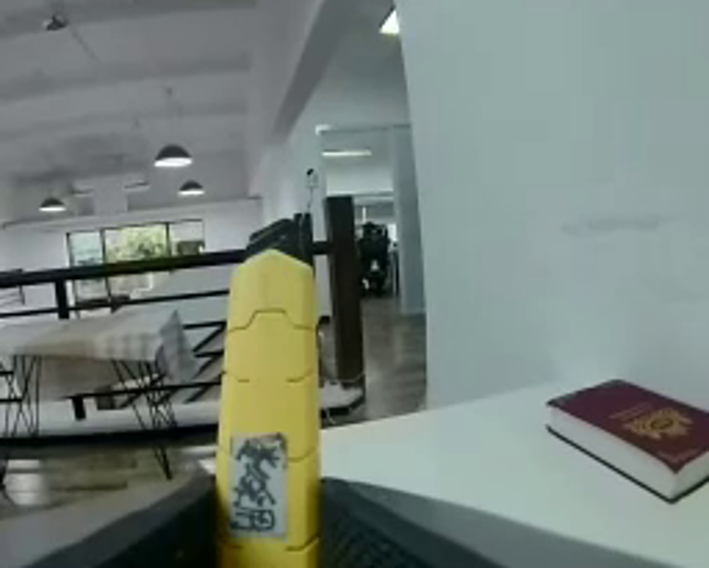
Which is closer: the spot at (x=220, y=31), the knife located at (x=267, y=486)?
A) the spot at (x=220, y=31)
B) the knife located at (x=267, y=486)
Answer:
B
